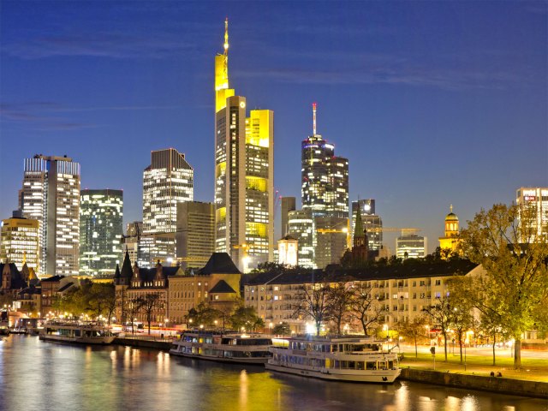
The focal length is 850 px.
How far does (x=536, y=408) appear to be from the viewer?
73812 millimetres

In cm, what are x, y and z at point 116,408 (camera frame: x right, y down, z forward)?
(-1465, 1886, 7862)

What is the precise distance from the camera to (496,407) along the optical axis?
2982 inches

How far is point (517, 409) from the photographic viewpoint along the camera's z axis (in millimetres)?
74062

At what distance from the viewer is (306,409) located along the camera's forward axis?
77375 millimetres

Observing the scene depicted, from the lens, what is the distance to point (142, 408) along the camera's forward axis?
78562 mm

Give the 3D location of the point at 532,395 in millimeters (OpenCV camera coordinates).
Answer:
(23407, 17196, 76875)

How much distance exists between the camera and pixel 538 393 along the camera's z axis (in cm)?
7612

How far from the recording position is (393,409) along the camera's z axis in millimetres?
76625

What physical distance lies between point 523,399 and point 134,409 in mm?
35543

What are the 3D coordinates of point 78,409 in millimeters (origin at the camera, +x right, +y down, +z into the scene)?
(-18057, 18847, 78250)

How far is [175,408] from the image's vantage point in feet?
260

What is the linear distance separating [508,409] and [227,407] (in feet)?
83.4

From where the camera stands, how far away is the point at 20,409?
257 ft
